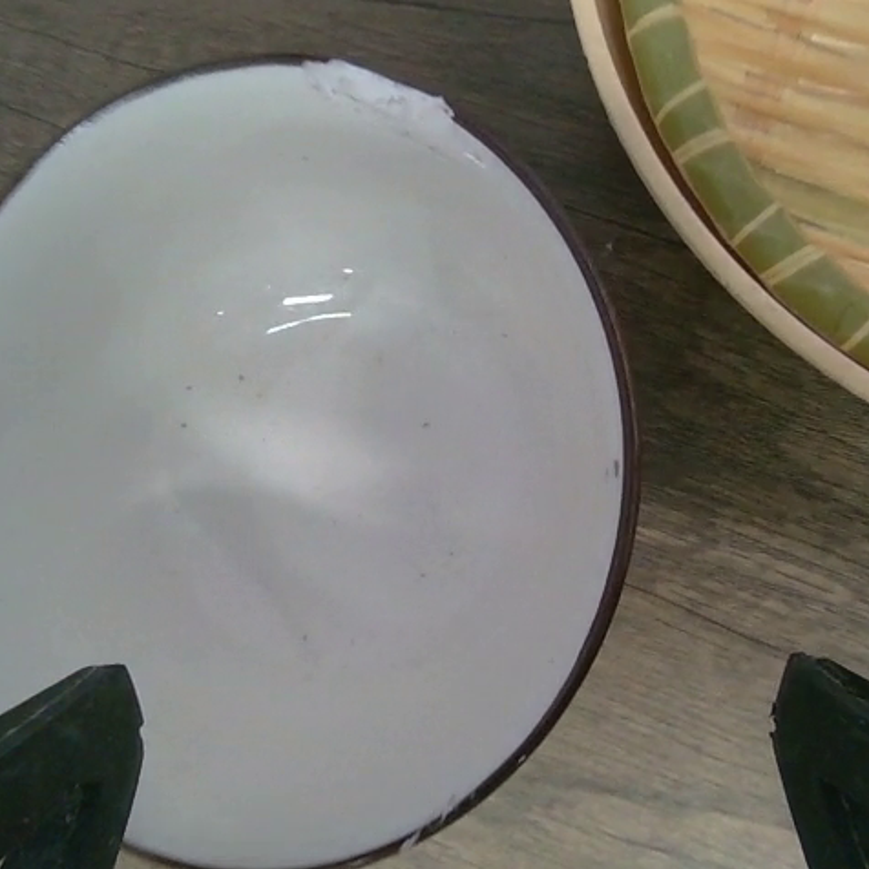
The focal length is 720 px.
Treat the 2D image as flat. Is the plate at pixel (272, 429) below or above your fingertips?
The plate at pixel (272, 429) appears above the fingertips in the 2D image.
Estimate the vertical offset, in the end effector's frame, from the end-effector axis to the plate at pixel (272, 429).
Should be 9 millimeters up.
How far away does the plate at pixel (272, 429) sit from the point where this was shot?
Somewhere near 156 millimeters.
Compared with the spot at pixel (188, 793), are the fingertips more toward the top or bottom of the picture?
The fingertips are nearer the top of the picture than the spot at pixel (188, 793).
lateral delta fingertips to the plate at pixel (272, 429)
It's 40 millimeters to the left.
